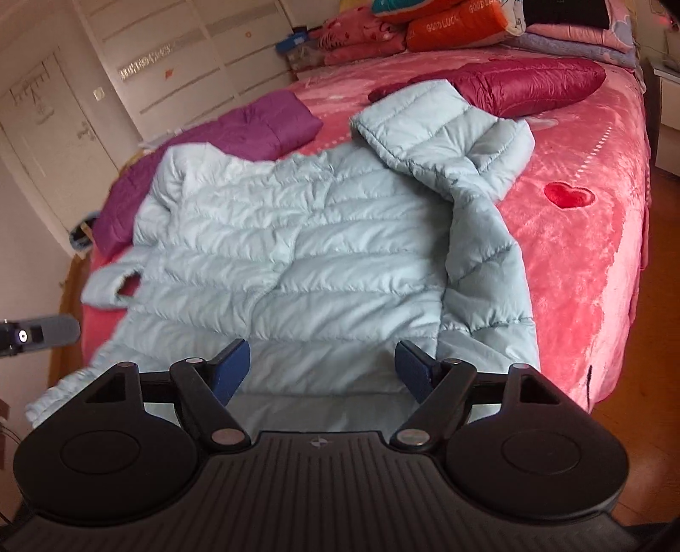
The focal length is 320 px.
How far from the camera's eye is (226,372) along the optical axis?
116 mm

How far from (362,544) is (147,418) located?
0.173 ft

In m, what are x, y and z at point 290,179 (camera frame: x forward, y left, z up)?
(0.368, 0.054, 0.124)

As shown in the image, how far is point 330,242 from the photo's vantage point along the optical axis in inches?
10.23

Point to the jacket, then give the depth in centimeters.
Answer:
[290,254], 27.1 centimeters

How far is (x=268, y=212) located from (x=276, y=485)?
0.304 metres

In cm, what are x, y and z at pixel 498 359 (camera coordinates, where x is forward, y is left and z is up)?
(13.4, -7.8, -3.7)

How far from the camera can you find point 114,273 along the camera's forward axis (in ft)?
1.123

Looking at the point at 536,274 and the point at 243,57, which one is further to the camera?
the point at 243,57

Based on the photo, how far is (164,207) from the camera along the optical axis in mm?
387

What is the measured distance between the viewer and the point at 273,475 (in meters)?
0.047

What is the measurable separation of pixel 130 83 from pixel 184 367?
241.1 cm

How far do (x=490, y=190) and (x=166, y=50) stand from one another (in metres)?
2.409

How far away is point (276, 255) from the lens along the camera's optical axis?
10.74 inches

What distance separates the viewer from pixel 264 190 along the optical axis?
1.177 feet

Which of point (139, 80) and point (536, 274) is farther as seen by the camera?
point (139, 80)

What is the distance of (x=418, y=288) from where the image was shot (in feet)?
0.701

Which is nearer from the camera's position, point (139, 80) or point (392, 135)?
point (392, 135)
